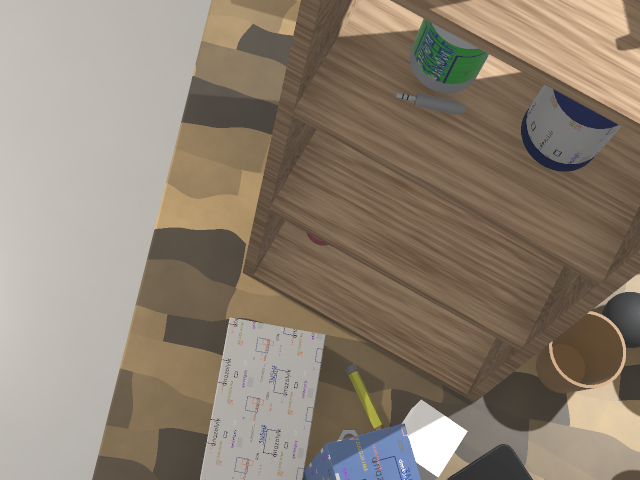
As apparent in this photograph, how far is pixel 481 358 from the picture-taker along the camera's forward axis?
1282mm

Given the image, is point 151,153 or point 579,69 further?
point 151,153

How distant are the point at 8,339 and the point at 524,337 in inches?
39.04

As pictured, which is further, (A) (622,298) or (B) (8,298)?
(B) (8,298)

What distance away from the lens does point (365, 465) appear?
1045 millimetres

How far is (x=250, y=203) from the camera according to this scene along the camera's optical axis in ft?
4.316

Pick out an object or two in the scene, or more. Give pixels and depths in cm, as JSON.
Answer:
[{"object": "plug", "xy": [434, 103], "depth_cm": 89.3}, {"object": "pencil", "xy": [364, 397], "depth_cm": 125.9}]

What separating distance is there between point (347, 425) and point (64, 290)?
74.8 centimetres

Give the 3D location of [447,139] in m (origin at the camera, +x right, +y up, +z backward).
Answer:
(0.089, 0.070, -0.895)

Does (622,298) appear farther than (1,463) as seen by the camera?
No

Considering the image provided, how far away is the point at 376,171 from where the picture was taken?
3.628 ft

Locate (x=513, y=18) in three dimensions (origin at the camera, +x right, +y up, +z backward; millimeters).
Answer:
(104, 119, -694)

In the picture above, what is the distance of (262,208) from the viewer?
43.16 inches

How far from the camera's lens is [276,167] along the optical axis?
39.31 inches

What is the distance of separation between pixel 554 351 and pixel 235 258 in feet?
1.099

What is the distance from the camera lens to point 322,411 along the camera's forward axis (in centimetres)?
125.9

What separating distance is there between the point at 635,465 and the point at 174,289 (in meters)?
0.489

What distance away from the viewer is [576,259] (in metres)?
0.880
